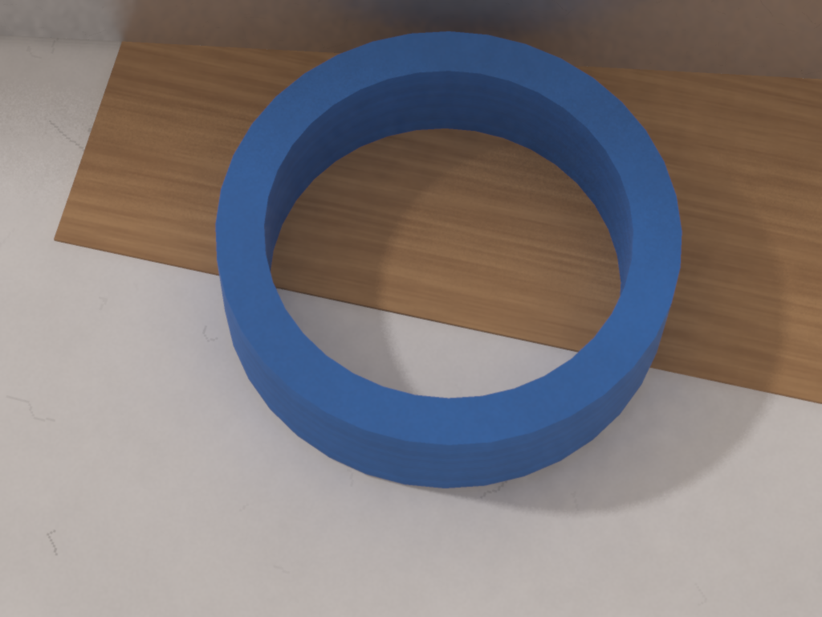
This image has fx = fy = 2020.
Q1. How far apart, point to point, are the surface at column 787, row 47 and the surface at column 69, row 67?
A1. My estimate is 162 mm.

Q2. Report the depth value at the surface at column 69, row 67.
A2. I'd estimate 460 mm.

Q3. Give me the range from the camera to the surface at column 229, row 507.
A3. Its depth is about 415 mm.

